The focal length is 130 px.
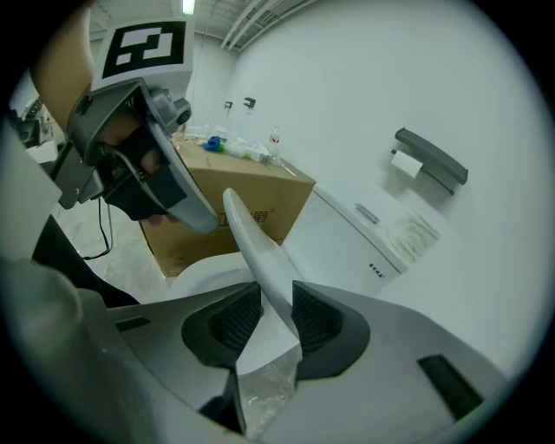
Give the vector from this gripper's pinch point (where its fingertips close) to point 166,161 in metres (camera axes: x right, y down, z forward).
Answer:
(-0.065, -0.091, -0.040)

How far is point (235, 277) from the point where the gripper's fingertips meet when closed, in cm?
35.9

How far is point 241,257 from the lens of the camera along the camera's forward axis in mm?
452

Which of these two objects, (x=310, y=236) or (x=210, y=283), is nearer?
(x=210, y=283)

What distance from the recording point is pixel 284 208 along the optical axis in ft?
2.383

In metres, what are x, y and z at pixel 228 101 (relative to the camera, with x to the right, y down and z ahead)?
(-0.910, -2.208, 1.857)

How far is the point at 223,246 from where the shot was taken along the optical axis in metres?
0.657

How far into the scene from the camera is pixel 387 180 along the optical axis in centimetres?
43.7

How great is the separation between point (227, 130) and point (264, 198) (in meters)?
2.129

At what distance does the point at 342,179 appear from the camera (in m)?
0.598

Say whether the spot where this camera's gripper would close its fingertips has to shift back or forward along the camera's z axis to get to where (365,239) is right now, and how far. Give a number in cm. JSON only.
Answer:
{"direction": "forward", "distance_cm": 18.7}

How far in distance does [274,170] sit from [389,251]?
57.6 centimetres

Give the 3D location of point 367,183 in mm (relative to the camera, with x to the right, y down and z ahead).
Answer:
(399, -161, 507)

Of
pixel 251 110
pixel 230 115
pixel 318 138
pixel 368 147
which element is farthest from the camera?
pixel 230 115

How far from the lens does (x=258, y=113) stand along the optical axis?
1.151 m

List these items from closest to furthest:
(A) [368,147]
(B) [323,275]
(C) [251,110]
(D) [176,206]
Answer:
(D) [176,206], (B) [323,275], (A) [368,147], (C) [251,110]

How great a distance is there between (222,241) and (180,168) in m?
0.612

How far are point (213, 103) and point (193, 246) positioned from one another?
3.268 meters

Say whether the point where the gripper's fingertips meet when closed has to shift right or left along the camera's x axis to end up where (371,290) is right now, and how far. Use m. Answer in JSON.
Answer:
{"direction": "right", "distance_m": 0.255}

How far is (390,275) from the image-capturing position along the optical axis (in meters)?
0.242

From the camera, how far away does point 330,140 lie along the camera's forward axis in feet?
2.027

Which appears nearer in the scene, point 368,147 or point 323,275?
point 323,275

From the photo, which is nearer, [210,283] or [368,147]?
[210,283]

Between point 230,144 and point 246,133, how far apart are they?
992 millimetres

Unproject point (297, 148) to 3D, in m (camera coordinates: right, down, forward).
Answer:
(0.136, -0.473, 0.806)

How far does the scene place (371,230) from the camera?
284mm

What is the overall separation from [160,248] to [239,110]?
2.034 metres
